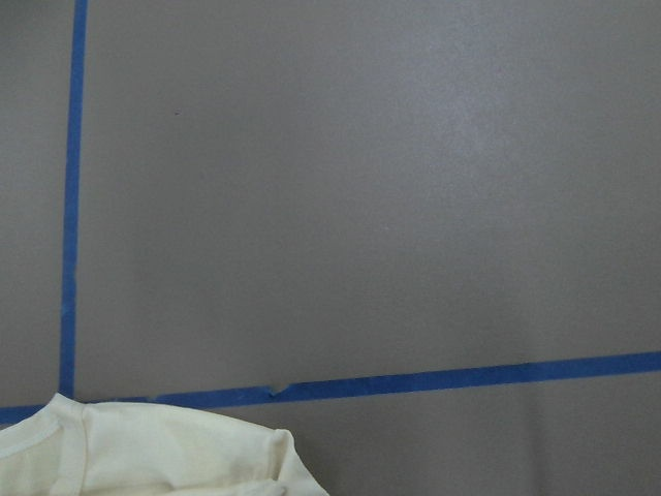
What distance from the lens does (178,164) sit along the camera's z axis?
0.316 m

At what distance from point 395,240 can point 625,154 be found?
0.144 meters

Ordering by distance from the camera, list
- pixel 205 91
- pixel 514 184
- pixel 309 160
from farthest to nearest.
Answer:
1. pixel 205 91
2. pixel 309 160
3. pixel 514 184

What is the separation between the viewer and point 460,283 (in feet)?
0.905

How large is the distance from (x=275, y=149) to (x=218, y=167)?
39mm

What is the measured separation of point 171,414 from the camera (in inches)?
10.76

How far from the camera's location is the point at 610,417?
0.823 ft

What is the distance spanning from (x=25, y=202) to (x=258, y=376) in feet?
0.665

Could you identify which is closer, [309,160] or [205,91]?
[309,160]

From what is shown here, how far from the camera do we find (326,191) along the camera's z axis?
0.299 m

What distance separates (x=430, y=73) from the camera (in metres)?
0.308

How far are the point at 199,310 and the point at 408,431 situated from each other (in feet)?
0.463

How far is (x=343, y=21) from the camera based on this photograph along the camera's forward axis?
0.325 m

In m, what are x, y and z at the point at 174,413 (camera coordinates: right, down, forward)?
(-0.090, 0.096, 0.273)

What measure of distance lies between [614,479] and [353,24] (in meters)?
0.311

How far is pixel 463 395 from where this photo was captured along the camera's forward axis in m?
0.263

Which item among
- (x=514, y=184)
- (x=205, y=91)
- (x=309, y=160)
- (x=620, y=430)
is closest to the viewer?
(x=620, y=430)

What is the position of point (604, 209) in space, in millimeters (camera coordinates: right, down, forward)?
(157, -21, 275)

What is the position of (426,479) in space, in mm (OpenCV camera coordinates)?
(50, 125, 256)

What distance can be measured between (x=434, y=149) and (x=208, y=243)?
0.153m

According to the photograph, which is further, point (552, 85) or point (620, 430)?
point (552, 85)

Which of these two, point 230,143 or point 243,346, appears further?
point 230,143

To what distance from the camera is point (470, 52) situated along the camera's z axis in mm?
307
